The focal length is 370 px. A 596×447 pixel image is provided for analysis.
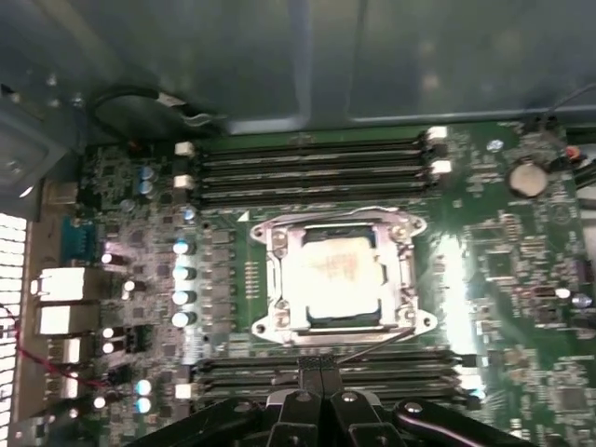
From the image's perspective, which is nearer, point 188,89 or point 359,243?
point 188,89

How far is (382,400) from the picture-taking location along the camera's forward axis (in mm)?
199

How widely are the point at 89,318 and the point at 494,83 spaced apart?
0.25m

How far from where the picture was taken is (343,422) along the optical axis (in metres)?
0.10

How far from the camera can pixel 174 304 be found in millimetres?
216

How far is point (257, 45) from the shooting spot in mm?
155

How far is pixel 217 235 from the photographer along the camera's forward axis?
21.7cm

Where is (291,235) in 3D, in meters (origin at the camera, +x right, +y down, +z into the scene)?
(-0.003, 0.004, 0.214)

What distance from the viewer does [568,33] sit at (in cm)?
15.5

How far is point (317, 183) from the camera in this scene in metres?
0.22

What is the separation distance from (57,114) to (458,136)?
221 mm

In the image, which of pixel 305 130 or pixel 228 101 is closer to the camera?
pixel 228 101

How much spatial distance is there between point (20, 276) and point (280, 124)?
0.534ft

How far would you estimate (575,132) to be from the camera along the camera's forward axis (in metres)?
0.24

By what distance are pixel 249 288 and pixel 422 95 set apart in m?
0.14

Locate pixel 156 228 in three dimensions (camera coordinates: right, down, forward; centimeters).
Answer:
(-8.5, 0.1, 22.5)

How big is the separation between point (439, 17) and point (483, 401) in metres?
0.19

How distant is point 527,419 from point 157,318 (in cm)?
21.2

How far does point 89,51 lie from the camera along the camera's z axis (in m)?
0.15

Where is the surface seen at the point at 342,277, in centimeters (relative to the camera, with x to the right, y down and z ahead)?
(2.6, 2.8, 20.6)
